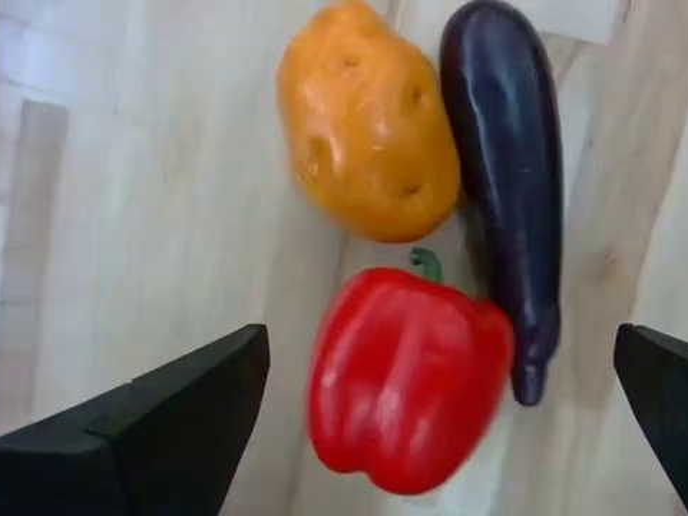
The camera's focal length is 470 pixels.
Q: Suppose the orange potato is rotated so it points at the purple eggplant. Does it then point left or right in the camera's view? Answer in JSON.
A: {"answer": "right"}
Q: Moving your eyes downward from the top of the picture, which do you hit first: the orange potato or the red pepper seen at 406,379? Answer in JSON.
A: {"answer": "the orange potato"}
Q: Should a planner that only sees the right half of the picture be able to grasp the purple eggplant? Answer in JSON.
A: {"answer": "yes"}
